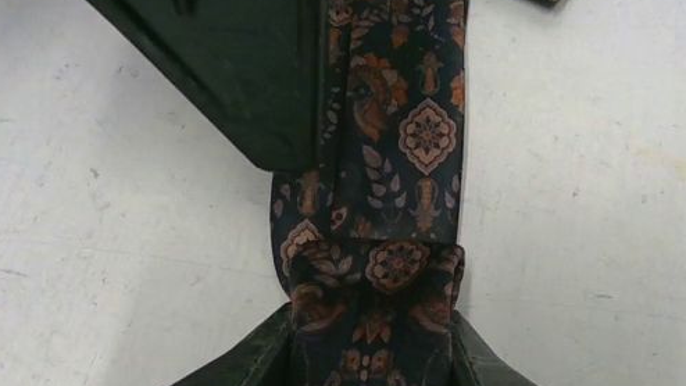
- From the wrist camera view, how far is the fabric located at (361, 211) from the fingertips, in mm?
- ~29 millimeters
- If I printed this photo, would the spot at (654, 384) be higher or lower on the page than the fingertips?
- lower
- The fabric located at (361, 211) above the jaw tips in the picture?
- yes
